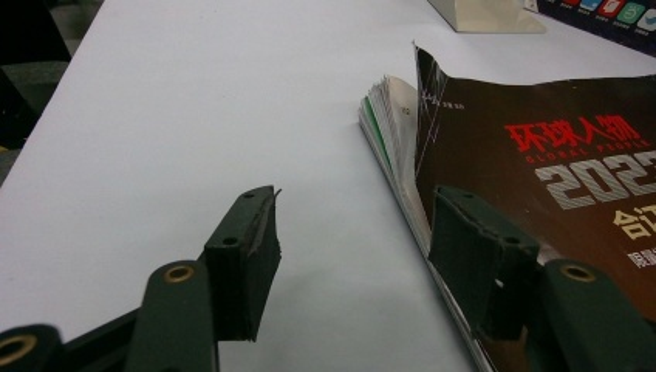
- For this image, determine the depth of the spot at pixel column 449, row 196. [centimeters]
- around 8.8 cm
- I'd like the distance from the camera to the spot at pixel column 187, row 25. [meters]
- around 0.240 m
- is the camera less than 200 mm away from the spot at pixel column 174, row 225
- yes
